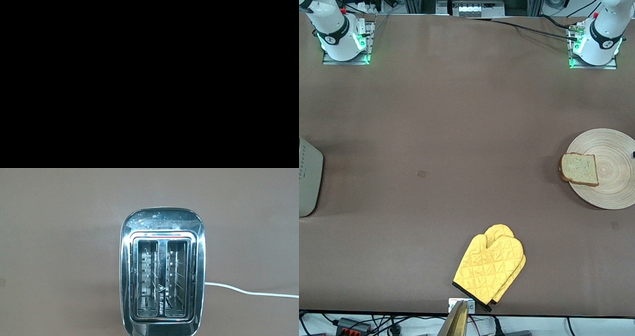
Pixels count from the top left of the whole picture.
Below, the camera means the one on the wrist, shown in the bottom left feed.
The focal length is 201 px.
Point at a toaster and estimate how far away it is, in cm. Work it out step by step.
Position in the image: (162, 281)
Edges: (119, 276), (205, 276)
Size in pixels = 205 − 119 = 86 px
Actual size ≈ 15.5 cm
Distance = focal length × actual size ÷ size in pixels = 201 × 15.5 ÷ 86 = 36.2 cm
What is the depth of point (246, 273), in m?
0.537
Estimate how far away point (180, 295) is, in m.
0.416
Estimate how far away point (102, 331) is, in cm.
56.7
